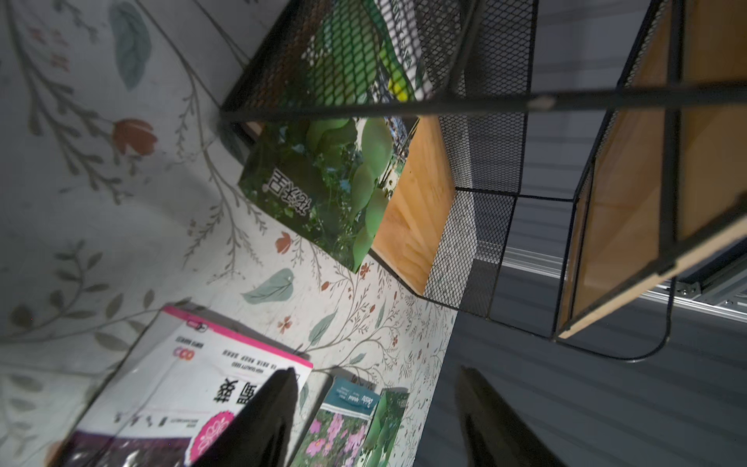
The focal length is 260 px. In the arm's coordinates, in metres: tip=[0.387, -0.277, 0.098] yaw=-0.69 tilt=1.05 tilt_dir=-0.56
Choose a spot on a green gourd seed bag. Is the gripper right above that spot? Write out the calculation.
Green gourd seed bag: pixel (324, 190)
Spot straight below the gripper: (236, 310)
Offset right in the picture ≈ 0.047 m
Offset up in the picture ≈ 0.052 m
Picture right, in the arm's axes = (cos(yaw), sin(yaw)) = (cos(-0.69), sin(-0.69)) = (0.771, -0.637)
Picture up, in the arm's axes = (-sin(yaw), cos(yaw)) = (0.637, 0.771)
Move = offset right * picture right + offset up * picture up = 0.047 * (0.771, -0.637) + 0.052 * (0.637, 0.771) = (0.069, 0.010) m
Target = tip + move = (0.387, -0.277) + (0.069, 0.010) = (0.456, -0.267) m
Distance to move = sqrt(0.069^2 + 0.010^2) = 0.070 m
Lined up (within 0.02 m)? 0.070 >= 0.02, so no
